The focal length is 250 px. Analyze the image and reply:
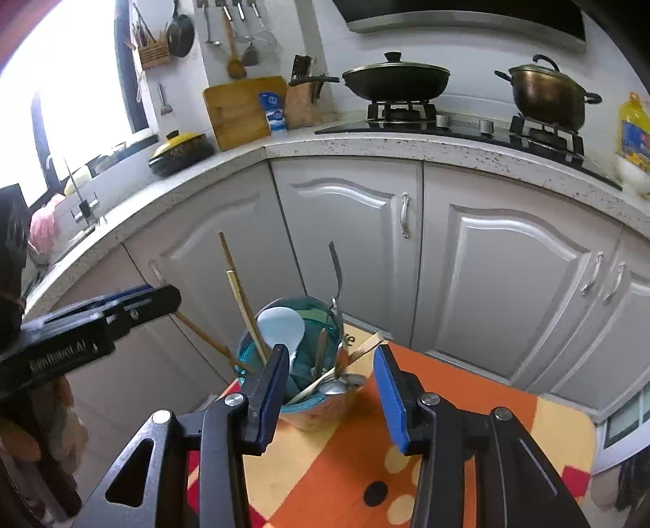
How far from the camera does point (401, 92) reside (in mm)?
499

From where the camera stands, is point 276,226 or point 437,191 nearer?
point 437,191

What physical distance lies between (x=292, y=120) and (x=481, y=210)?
0.835m

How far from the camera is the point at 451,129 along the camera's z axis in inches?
16.60

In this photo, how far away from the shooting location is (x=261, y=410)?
0.071 m

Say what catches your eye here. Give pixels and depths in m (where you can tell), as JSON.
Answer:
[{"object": "metal spoon", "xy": [343, 384], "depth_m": 0.194}, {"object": "pale chopstick", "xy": [364, 347]}]

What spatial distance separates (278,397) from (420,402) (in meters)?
0.052

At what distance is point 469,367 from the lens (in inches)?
26.78

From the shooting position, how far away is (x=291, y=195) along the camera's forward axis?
27.83 inches

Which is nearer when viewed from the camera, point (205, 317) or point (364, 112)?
point (205, 317)

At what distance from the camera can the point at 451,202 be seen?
1.427 ft

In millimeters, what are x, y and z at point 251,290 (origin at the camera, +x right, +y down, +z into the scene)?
(-245, 8, 786)

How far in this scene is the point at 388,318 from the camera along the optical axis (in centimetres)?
79.5

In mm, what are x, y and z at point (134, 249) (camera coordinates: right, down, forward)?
(-436, -88, 438)

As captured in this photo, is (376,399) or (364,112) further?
(364,112)

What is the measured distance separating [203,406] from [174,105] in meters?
1.234

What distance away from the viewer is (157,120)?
0.701 meters

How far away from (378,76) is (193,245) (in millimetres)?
649
